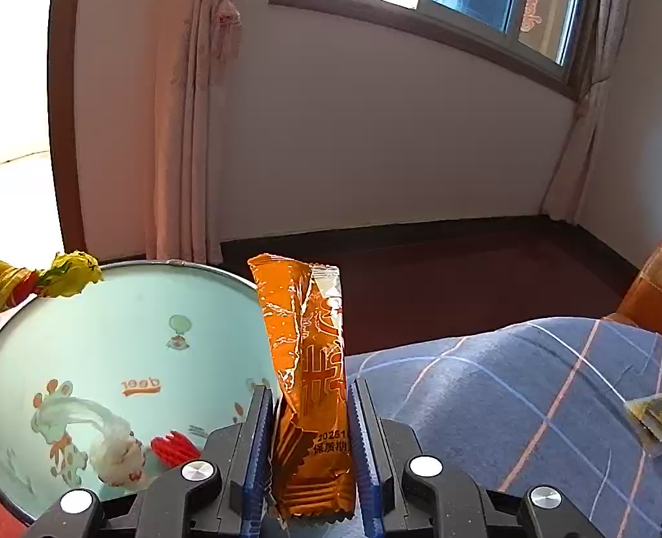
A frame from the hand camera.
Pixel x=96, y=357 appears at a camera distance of two hundred eighty-eight millimetres.
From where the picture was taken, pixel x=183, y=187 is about nine hundred thirty millimetres away.
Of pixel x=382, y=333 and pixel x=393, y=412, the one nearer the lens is pixel x=393, y=412.
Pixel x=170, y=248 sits nine hundred ninety-five millimetres from the camera.
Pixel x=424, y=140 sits one thousand four hundred forty-six millimetres from the camera.
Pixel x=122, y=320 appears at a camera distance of two hundred ninety-two millimetres.
